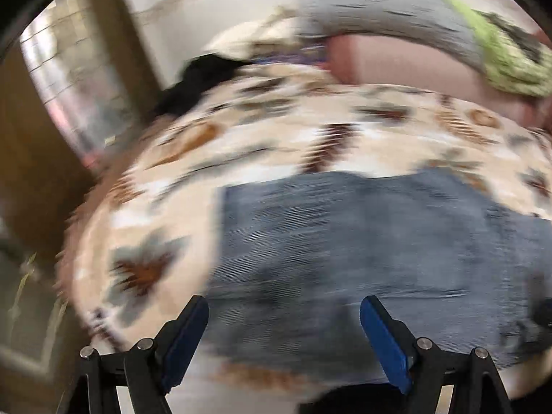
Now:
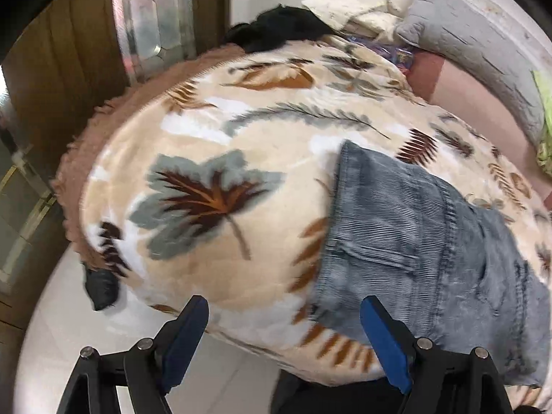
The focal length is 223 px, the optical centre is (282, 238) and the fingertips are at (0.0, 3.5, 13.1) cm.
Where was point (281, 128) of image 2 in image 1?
[191, 191]
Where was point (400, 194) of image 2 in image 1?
[261, 220]
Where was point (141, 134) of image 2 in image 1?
[98, 235]
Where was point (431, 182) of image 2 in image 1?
[302, 187]
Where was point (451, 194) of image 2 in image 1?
[331, 188]
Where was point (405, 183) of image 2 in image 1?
[266, 206]
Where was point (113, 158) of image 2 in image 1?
[86, 258]
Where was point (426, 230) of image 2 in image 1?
[288, 247]
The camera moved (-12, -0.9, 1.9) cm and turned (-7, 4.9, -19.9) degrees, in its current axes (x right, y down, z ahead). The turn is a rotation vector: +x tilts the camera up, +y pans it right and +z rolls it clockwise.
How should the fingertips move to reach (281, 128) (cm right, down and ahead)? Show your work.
In image 1: (191, 191)
Lens distortion: too large to triangulate
Depth ≈ 25.8 cm
Right of the camera ≈ -0.2 cm
Down from the camera ≈ -14.0 cm
From the fingertips = (right, down, depth) - fingertips = (-0.2, -14.0, 25.8) - (0.0, 3.5, 13.1) = (-0.2, -17.5, 12.7) cm
Between the fingers? no
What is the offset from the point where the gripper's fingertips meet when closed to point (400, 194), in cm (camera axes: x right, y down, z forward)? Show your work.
In image 1: (261, 220)
Lens distortion: too large to triangulate
Depth ≈ 16.3 cm
Right of the camera ≈ 9.6 cm
Down from the camera ≈ -3.6 cm
From the fingertips = (right, down, depth) - fingertips = (9.6, -3.6, 16.3) - (0.0, 3.5, 13.1) = (9.6, -7.1, 3.2) cm
Between the fingers? no
